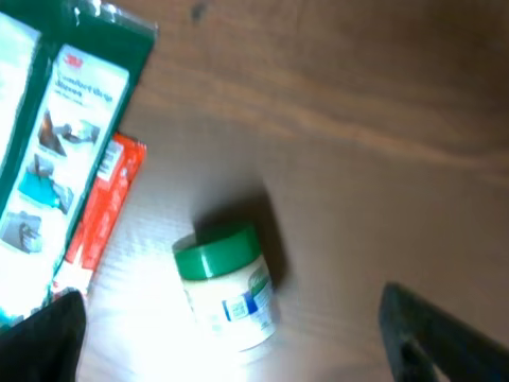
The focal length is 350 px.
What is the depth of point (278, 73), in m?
0.285
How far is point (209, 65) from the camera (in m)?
0.289
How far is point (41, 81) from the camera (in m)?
0.290
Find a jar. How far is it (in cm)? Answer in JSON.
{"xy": [228, 285], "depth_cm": 24.3}
